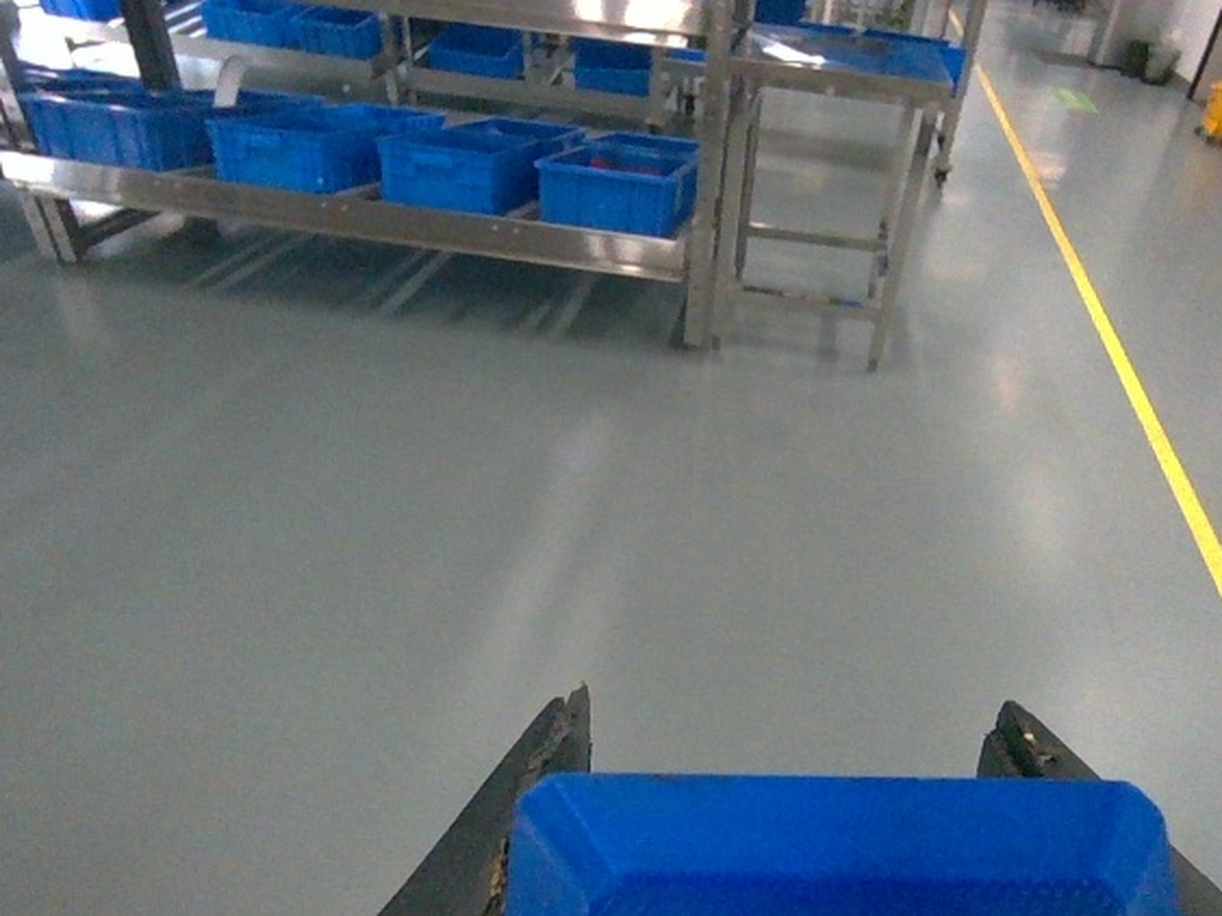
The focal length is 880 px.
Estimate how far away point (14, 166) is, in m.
2.309
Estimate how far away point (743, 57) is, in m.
2.093
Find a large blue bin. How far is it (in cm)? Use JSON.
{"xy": [686, 910], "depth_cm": 6.0}
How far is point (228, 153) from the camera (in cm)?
222.2
